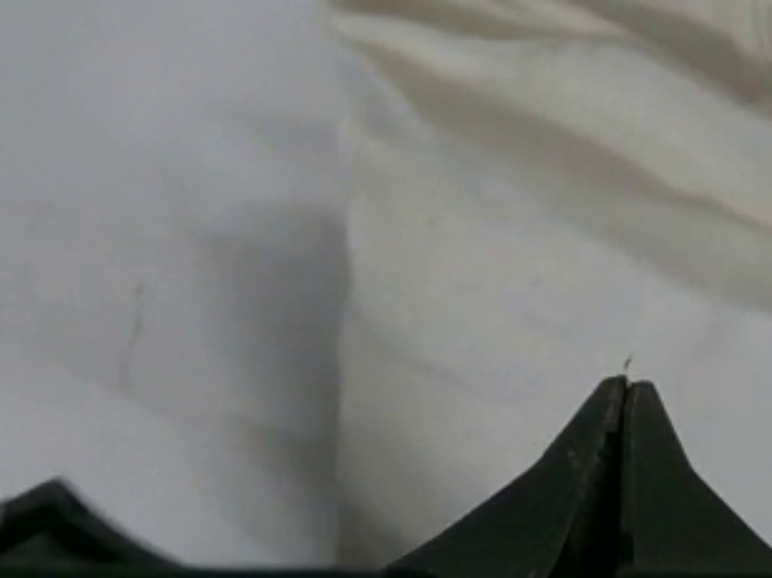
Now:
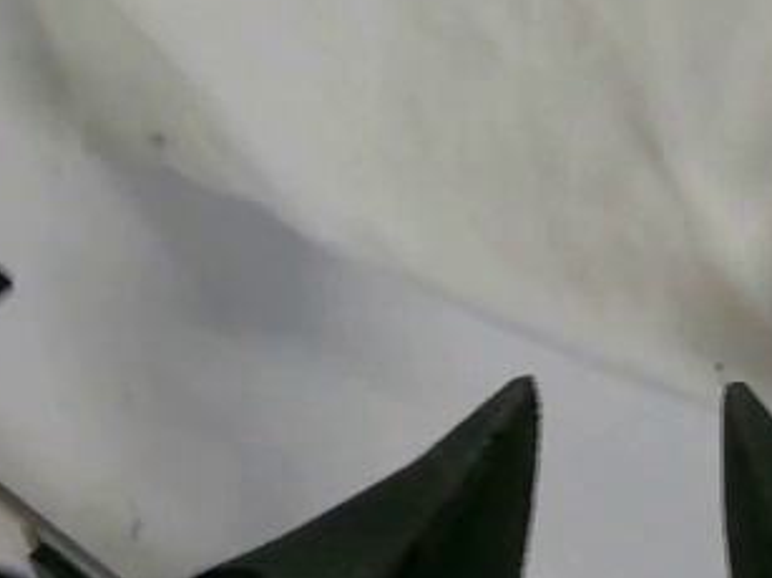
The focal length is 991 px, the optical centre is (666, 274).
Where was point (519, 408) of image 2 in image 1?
on the gripper
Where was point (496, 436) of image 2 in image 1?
on the gripper
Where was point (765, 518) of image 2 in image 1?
on the gripper
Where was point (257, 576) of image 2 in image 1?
on the gripper
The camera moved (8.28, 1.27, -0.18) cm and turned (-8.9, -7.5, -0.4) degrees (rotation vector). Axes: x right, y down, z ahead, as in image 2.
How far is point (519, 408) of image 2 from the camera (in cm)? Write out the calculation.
Match in image 1: it moves with the camera, so can't triangulate
Depth: about 13.7 cm
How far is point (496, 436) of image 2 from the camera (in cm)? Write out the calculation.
Match in image 1: it moves with the camera, so can't triangulate
Depth: about 12.0 cm
